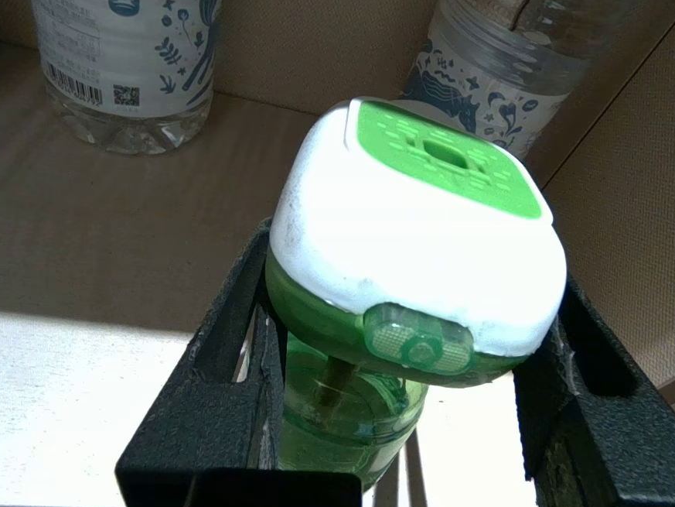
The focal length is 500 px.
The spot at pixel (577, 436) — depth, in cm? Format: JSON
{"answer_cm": 8.0}

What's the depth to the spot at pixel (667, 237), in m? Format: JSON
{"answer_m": 0.194}

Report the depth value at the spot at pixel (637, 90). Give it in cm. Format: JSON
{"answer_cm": 21.9}

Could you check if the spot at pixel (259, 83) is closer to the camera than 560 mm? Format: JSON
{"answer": true}

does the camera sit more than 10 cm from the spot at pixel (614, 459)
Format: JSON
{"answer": false}

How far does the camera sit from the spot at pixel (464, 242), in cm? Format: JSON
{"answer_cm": 8.4}

